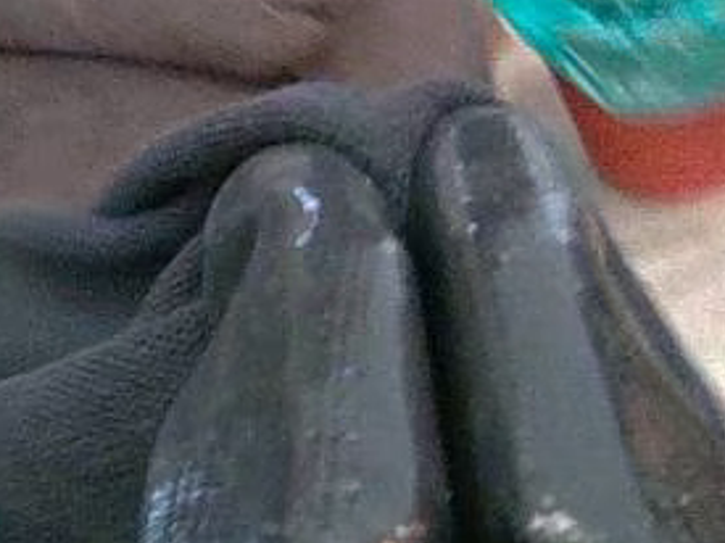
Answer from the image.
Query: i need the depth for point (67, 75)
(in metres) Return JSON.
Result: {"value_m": 0.850}
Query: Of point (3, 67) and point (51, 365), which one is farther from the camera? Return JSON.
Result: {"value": "point (3, 67)"}
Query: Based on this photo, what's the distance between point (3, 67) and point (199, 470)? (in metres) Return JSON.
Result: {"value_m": 0.910}
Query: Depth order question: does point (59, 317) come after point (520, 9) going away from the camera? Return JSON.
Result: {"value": false}
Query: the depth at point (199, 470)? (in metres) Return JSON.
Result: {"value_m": 0.063}
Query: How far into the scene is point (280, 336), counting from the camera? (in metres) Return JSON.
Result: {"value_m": 0.066}
